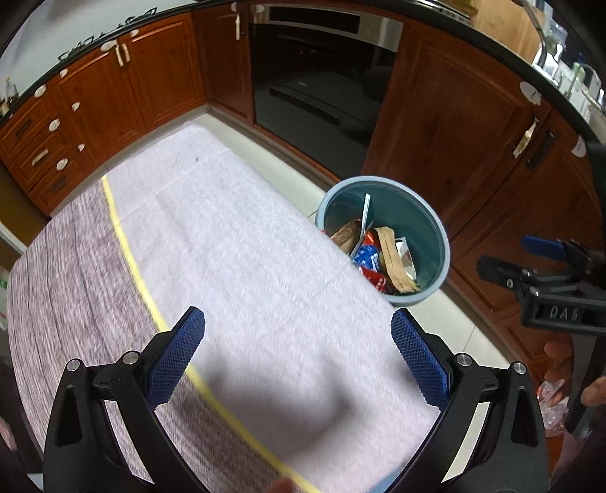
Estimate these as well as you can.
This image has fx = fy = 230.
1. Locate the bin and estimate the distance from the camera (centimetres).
(413, 216), 40.7 cm
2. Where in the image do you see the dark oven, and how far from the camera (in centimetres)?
(322, 87), 60.0 cm
